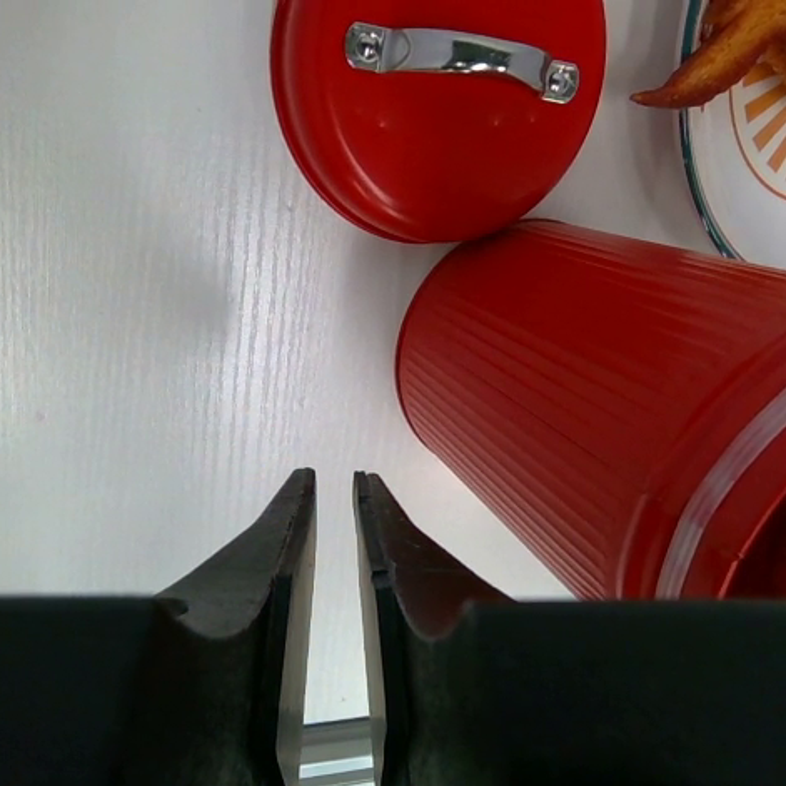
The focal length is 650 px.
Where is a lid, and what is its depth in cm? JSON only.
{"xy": [436, 115], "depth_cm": 19.7}
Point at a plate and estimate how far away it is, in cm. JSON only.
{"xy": [785, 182], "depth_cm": 26.8}
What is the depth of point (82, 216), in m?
0.20
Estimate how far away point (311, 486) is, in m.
0.14
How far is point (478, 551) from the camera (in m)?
0.30
